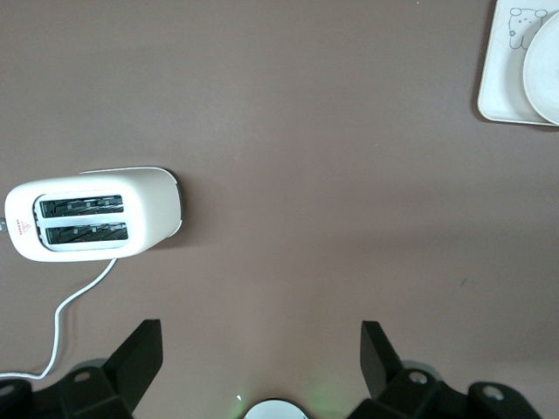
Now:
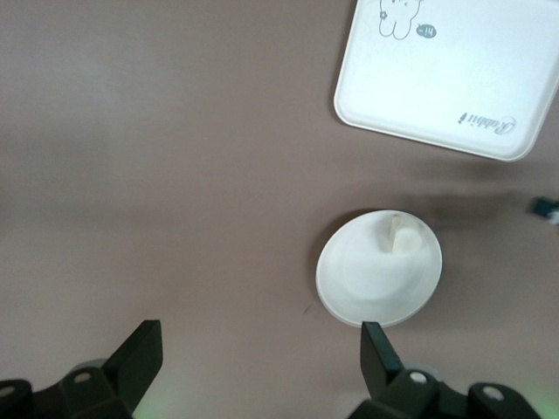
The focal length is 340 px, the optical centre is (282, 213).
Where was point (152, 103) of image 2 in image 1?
[336, 123]
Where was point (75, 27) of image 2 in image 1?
[283, 76]
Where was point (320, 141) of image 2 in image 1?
[467, 137]
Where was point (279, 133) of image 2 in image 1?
[433, 134]
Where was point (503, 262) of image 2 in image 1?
out of view
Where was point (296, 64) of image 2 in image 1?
[444, 80]
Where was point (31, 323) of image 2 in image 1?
[238, 307]
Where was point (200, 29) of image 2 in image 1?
[371, 65]
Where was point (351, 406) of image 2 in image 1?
[511, 375]
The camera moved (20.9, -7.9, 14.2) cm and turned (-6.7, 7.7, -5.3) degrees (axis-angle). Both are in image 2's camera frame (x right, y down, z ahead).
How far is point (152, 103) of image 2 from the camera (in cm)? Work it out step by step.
In image 1: (336, 123)
Lens distortion: small
Without the rotation = (336, 123) rotated by (6.7, -7.7, 5.3) degrees = (301, 84)
Shift in x = 301 - 152 = 149 px
Pixels from centre = 301 - 282 = 19 px
Depth = (focal length · move right - pixels from centre · move ahead) / shift = (340 · 20.9 - 19 · 14.2) / 149 = (7106 - 269.8) / 149 = 6836.2 / 149 = 45.9 cm
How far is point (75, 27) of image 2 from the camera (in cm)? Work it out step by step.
In image 1: (283, 76)
Lens distortion: small
Without the rotation = (283, 76) rotated by (6.7, -7.7, 5.3) degrees = (251, 25)
Shift in x = 251 - 75 = 176 px
Pixels from centre = 251 - 282 = -31 px
Depth = (focal length · move right - pixels from centre · move ahead) / shift = (340 · 20.9 - (-31) · 14.2) / 176 = (7106 - (-440.2)) / 176 = 7546.2 / 176 = 42.9 cm
